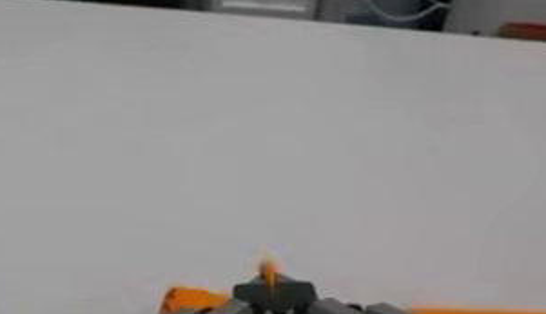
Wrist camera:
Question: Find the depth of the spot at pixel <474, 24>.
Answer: I'd say 222.6 centimetres.

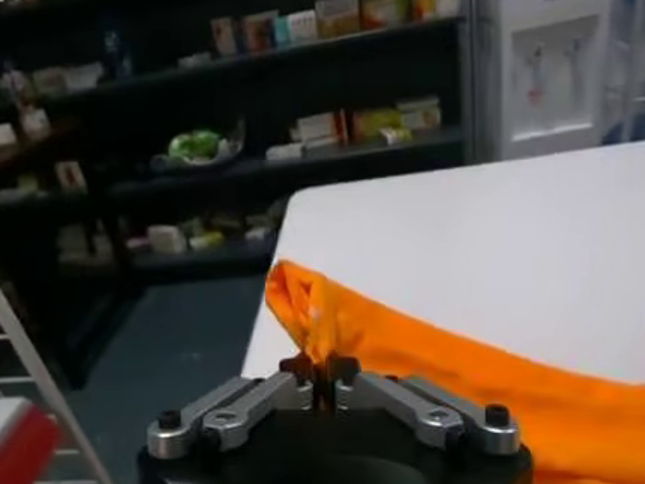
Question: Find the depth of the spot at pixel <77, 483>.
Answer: I'd say 112.4 centimetres.

